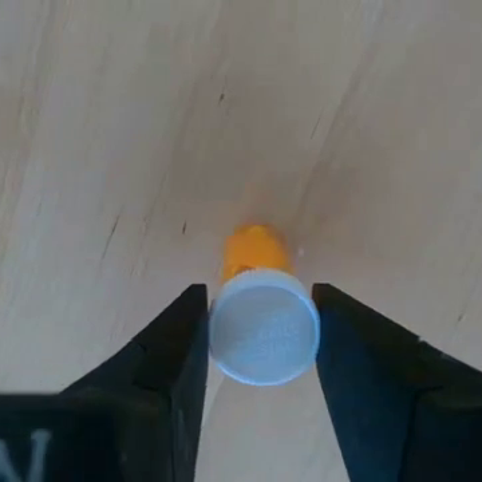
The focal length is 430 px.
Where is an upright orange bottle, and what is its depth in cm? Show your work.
Pixel: (261, 311)
Edges: (212, 304), (313, 304)
Apparent size = 313 − 212 = 101 px
Actual size ≈ 2.2 cm
Depth = focal length × actual size / apparent size = 430 × 2.2 / 101 = 9.4 cm
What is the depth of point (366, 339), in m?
0.076
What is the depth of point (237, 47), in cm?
13.5
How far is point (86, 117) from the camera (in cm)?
14.3
